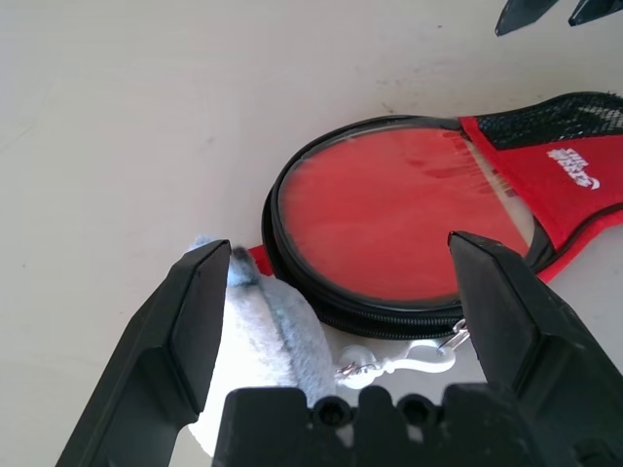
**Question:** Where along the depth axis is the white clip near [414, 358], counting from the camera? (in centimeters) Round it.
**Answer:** 22 centimeters

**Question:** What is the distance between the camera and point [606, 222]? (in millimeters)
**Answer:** 238 millimeters

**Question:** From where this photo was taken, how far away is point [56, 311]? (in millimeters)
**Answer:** 264 millimeters

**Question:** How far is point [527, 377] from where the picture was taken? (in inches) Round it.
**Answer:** 3 inches

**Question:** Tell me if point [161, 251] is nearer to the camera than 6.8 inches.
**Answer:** no

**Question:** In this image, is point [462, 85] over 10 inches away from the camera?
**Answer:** yes

